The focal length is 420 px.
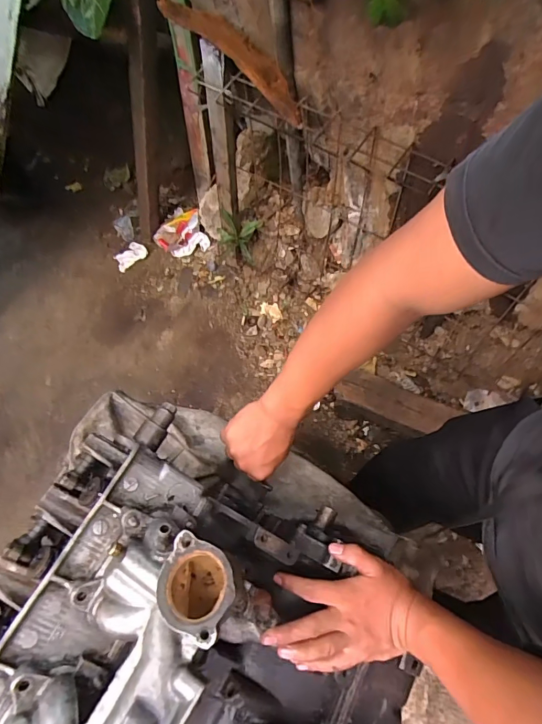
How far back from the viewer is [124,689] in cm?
32.4

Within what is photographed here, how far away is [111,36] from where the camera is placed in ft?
3.872

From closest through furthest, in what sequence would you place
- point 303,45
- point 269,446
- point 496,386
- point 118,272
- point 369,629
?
point 369,629
point 269,446
point 303,45
point 496,386
point 118,272

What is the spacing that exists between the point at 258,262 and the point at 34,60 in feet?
3.570

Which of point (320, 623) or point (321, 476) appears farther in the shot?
point (321, 476)

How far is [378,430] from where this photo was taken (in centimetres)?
127.7

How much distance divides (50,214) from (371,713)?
1.772m

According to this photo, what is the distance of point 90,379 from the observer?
4.385 feet

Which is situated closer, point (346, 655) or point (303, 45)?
point (346, 655)

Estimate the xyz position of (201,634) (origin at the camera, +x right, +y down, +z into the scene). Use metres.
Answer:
(-0.052, 0.203, 0.313)

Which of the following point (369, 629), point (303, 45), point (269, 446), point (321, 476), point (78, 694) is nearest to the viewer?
point (78, 694)

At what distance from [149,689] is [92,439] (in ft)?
0.748

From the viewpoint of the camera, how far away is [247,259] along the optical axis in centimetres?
140.7

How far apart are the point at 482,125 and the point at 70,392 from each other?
4.133 feet

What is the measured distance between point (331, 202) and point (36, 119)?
54.94 inches

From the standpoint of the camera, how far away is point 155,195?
149.5 centimetres

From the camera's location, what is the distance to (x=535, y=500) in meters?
0.370

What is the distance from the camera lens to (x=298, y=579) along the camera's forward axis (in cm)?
42.8

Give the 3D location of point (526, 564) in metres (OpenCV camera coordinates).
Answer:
(0.268, 0.212, 0.434)

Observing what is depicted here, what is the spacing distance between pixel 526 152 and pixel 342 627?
16.62 inches

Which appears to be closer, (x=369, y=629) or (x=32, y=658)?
(x=32, y=658)

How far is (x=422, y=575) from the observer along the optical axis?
0.619m

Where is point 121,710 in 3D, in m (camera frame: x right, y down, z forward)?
(-0.110, 0.257, 0.311)
